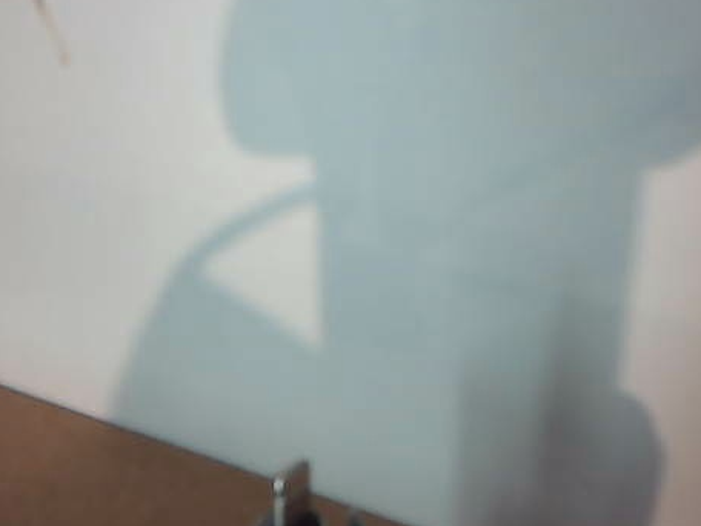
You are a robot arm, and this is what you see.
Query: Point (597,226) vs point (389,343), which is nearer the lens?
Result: point (597,226)
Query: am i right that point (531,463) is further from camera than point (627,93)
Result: yes
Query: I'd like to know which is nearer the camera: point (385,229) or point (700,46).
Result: point (700,46)
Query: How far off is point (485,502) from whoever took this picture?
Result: 0.139 metres
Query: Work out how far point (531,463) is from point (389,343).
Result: 0.035 metres
